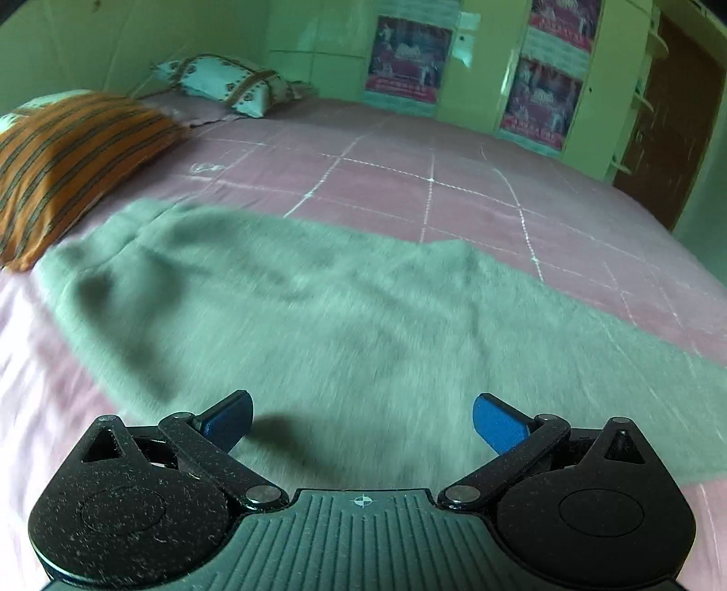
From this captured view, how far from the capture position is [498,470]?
70 millimetres

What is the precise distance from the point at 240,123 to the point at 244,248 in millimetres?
551

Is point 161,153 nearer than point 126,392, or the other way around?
point 126,392

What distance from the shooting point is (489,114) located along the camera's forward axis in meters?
1.496

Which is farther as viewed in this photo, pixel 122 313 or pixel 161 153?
pixel 161 153

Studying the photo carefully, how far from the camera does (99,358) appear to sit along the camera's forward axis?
5.65 inches

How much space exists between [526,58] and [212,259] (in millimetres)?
1905

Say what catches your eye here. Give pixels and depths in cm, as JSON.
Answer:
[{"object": "pants", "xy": [364, 314], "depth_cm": 23.1}]

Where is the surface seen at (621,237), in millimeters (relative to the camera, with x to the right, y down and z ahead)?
(558, -167, 554)

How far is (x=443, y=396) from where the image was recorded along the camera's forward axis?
0.196m

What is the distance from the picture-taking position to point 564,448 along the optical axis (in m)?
0.083

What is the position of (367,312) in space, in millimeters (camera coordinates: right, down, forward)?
(5, -2, 233)

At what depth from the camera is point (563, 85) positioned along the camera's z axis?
4.141 feet

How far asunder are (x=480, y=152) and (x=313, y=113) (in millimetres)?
453

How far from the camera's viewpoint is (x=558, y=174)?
84.8cm

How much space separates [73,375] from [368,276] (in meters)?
0.229

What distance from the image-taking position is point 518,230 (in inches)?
17.17

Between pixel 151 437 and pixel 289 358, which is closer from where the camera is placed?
pixel 151 437
